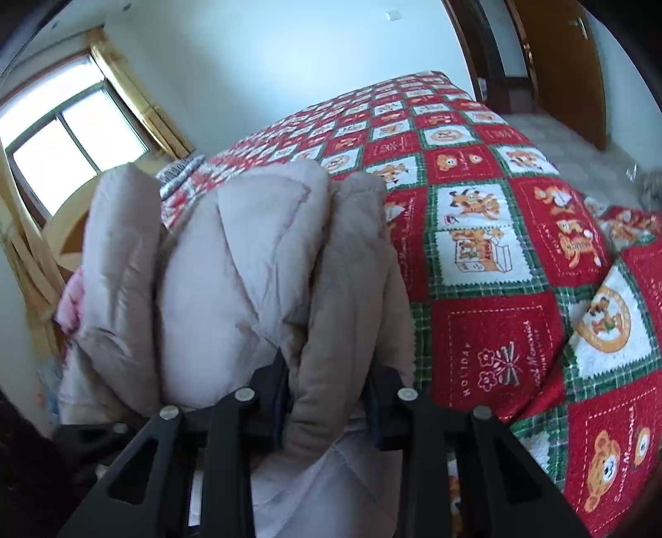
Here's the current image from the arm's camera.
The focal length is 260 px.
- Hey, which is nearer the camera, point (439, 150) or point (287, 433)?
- point (287, 433)
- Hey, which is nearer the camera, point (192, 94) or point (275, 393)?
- point (275, 393)
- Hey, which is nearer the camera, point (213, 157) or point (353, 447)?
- point (353, 447)
